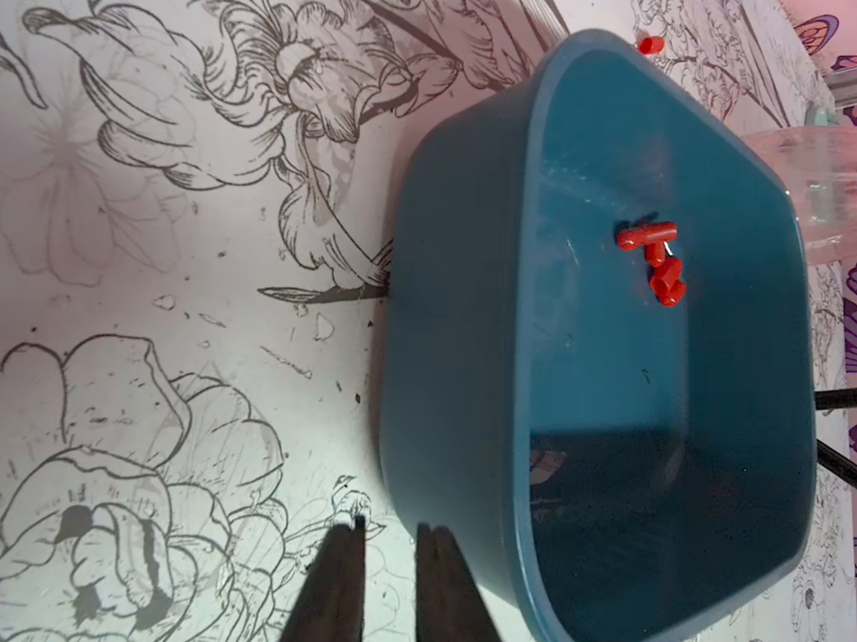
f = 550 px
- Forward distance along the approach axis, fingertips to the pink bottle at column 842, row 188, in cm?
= 23.7
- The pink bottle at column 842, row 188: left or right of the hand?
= right
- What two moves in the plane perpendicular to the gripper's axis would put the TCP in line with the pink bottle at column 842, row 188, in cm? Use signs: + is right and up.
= 26.2, -2.9
